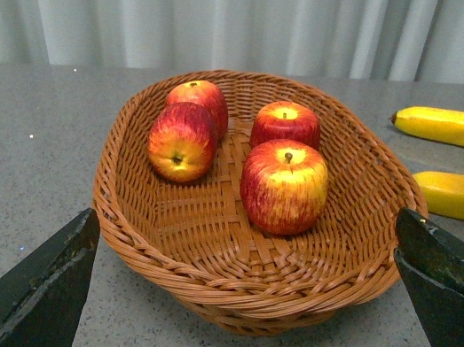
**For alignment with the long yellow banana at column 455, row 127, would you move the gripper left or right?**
right

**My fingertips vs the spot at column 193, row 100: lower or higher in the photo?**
lower

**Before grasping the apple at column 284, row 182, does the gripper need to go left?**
no

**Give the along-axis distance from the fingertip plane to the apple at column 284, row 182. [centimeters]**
12.5

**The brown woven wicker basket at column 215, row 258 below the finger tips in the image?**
yes

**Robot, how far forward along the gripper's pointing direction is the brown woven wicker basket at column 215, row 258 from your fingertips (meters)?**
0.103

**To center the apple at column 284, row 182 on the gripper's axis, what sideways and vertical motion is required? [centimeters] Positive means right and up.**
4.4, -8.3

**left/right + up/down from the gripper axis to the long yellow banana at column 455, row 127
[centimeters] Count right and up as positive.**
29.5, -13.5

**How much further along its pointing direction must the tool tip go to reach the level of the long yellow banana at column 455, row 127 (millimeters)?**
305

